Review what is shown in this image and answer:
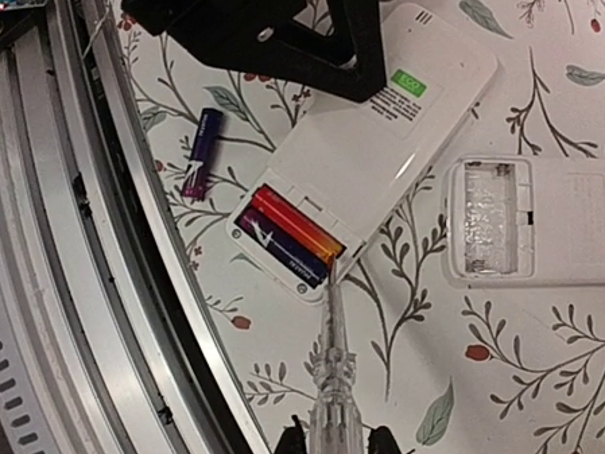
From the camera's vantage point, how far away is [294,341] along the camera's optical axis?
0.197 metres

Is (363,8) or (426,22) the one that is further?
(426,22)

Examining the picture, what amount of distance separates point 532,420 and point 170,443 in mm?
168

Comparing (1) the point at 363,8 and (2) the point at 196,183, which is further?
(2) the point at 196,183

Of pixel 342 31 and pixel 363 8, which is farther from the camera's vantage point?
pixel 342 31

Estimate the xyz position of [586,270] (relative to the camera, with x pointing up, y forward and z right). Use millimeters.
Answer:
(-19, 162, 115)

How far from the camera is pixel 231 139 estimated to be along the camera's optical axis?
21.3 centimetres

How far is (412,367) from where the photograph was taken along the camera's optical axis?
0.611ft

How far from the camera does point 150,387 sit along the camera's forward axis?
20.7 cm

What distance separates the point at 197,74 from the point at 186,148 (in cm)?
4.0

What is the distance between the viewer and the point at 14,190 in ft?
0.764

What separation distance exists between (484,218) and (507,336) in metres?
0.052

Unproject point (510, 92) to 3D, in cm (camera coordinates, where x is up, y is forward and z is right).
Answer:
(6.3, 19.4, 9.7)

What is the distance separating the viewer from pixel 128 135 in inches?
8.90

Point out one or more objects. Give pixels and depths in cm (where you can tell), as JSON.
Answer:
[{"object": "open remote control", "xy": [364, 144], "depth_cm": 18.5}, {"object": "desk", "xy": [600, 65], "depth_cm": 18.7}, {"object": "batteries", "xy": [287, 235], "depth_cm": 18.9}, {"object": "clear screwdriver", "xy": [333, 407]}]

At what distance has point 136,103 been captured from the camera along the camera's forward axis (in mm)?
228

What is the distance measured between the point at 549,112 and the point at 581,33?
5.3 centimetres

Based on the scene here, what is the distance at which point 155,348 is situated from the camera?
206mm
